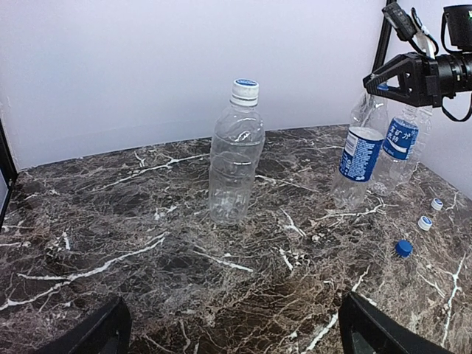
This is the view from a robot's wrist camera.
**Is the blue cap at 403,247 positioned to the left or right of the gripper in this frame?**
right

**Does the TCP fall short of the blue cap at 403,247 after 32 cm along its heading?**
no

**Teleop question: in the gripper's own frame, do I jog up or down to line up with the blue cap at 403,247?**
down

